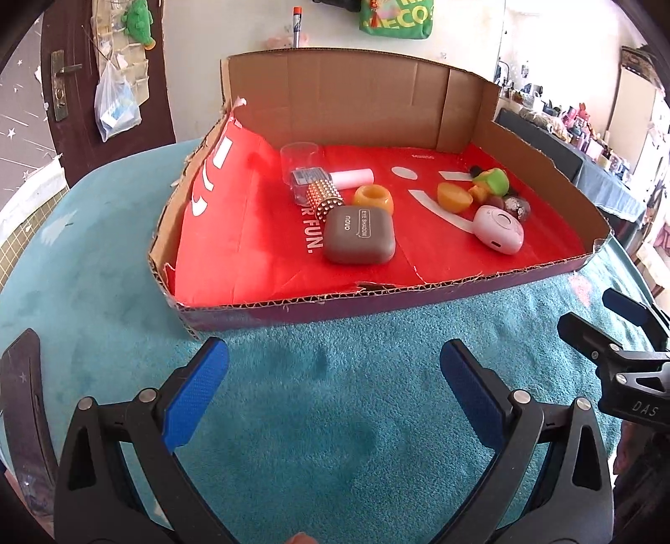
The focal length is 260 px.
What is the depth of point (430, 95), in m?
0.277
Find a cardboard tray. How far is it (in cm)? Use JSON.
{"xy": [329, 97], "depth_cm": 26.8}
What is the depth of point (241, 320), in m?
0.123
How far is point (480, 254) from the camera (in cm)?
19.2
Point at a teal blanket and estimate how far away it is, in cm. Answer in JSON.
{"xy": [336, 431], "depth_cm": 10.6}
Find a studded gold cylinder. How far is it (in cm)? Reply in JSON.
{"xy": [324, 197], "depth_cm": 19.1}
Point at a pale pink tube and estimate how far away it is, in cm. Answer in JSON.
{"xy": [352, 178], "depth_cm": 22.9}
